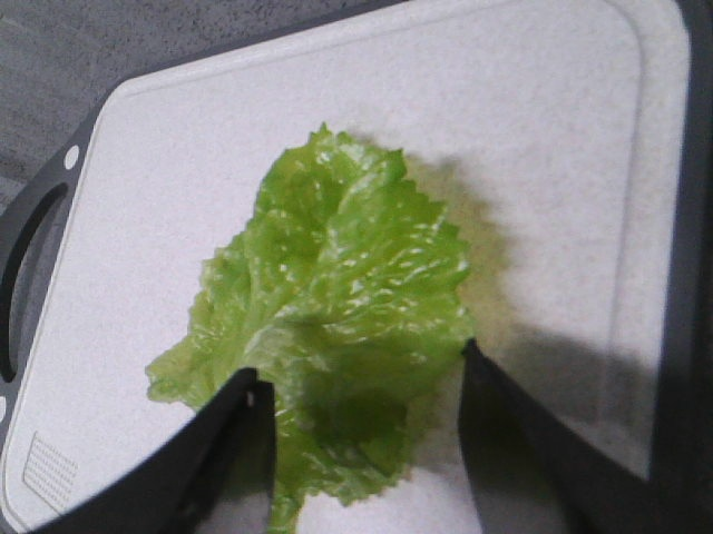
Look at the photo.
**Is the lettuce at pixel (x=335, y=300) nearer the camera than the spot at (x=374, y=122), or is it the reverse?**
lettuce at pixel (x=335, y=300)

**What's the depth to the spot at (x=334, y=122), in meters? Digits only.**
0.197

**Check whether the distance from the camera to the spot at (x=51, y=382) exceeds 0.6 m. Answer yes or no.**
no

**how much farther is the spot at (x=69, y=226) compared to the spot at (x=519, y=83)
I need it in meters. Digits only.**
0.156

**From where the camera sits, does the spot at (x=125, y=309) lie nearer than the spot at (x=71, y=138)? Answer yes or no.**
yes

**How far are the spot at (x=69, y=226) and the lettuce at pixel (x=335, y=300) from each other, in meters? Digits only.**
0.235

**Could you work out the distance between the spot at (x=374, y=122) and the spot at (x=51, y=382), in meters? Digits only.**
0.213

